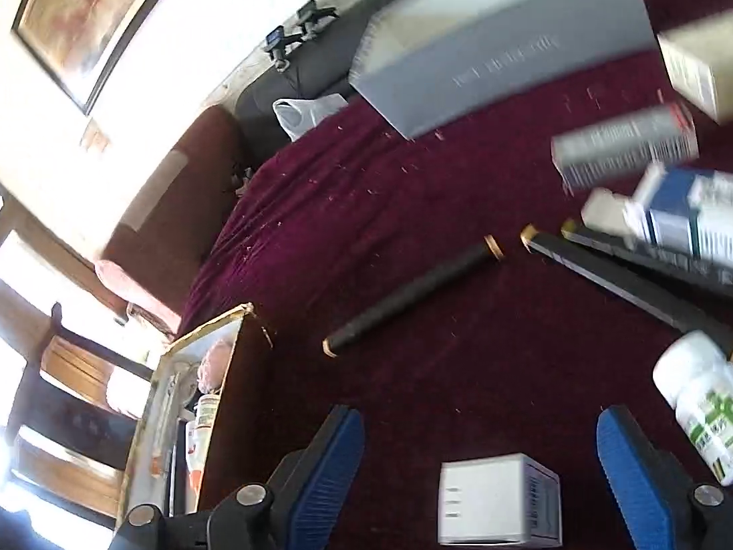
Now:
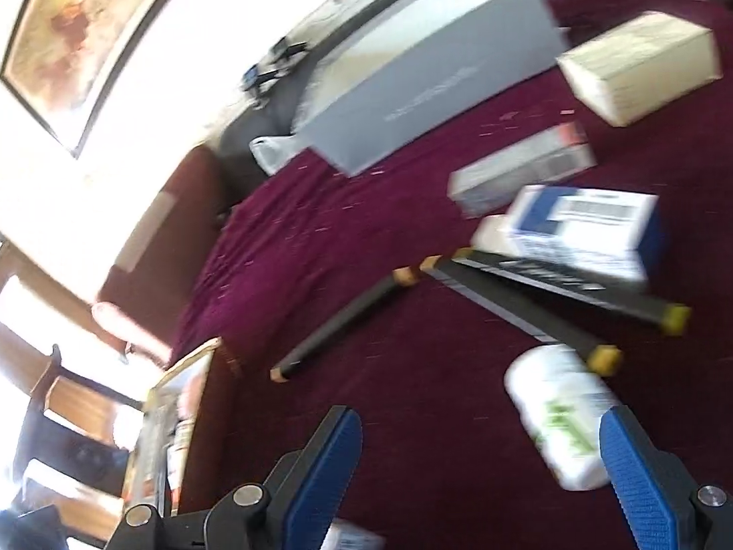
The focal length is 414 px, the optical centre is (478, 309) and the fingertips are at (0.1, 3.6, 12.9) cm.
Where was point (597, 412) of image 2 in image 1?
out of view
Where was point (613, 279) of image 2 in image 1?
out of view
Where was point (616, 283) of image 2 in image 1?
out of view
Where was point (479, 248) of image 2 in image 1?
[587, 223]
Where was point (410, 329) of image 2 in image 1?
[504, 307]
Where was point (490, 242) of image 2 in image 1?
[600, 219]
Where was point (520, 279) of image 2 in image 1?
[642, 261]
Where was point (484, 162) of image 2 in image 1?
[584, 134]
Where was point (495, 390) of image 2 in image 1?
[621, 378]
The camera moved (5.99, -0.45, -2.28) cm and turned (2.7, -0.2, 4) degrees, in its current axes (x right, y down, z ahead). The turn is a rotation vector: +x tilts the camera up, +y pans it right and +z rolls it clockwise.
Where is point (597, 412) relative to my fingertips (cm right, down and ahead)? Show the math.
Same point in image 1: out of view, so can't triangulate
Depth ≈ 14.2 cm
Right of the camera ≈ 4.3 cm
Down from the camera ≈ 3.7 cm
Offset = (right, down, depth) - fingertips = (4.3, 3.7, 14.2) - (0.1, 3.6, 12.9) = (4.2, 0.1, 1.3) cm
If I closed now, would that point be between the fingertips? maybe
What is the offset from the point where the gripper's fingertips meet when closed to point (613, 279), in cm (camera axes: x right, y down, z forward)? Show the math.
Same point in image 1: out of view, so can't triangulate
Depth ≈ 18.9 cm
Right of the camera ≈ 6.4 cm
Down from the camera ≈ -1.4 cm
Offset = (right, down, depth) - fingertips = (6.4, -1.4, 18.9) - (0.1, 3.6, 12.9) = (6.3, -5.0, 6.0) cm
If I closed now, would that point be between the fingertips? no
